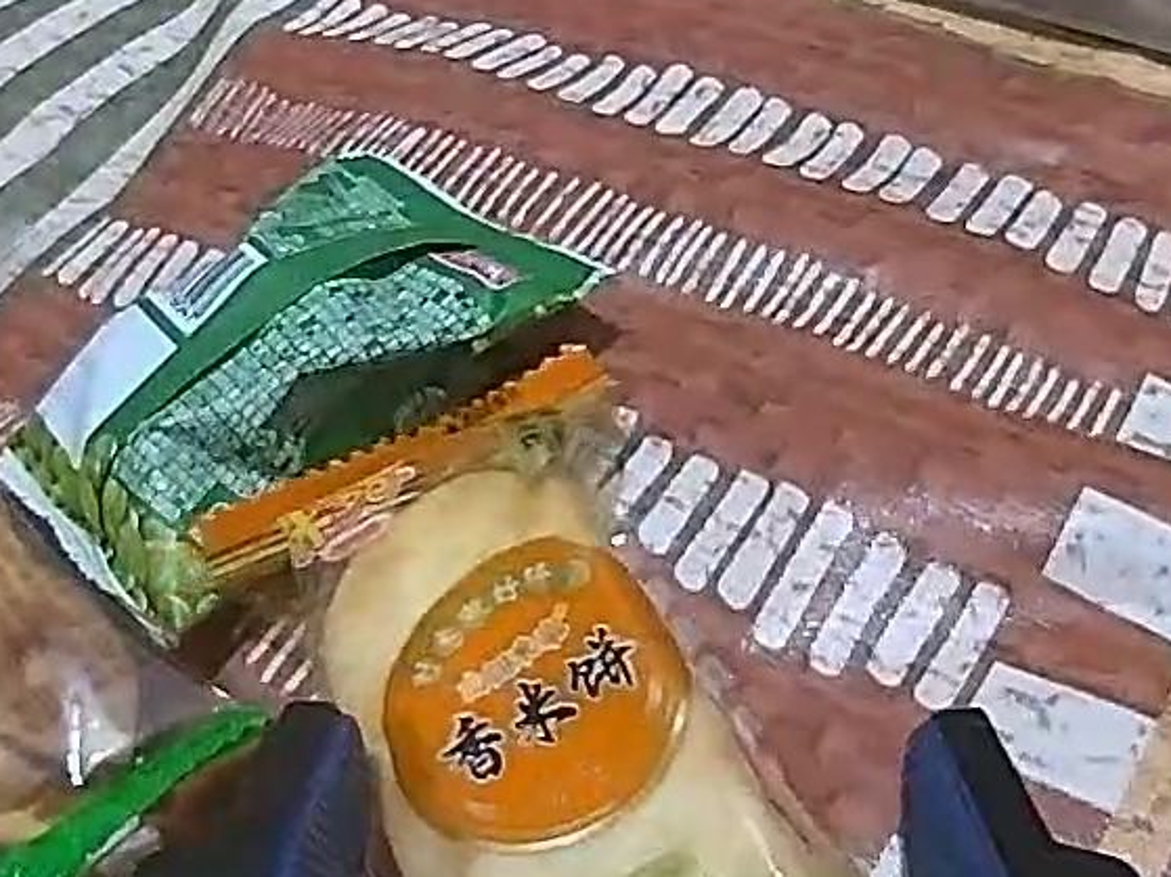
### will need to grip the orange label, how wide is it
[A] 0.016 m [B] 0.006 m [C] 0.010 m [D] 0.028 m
D

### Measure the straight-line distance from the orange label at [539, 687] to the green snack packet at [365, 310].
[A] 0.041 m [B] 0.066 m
B

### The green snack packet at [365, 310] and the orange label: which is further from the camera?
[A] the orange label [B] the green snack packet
B

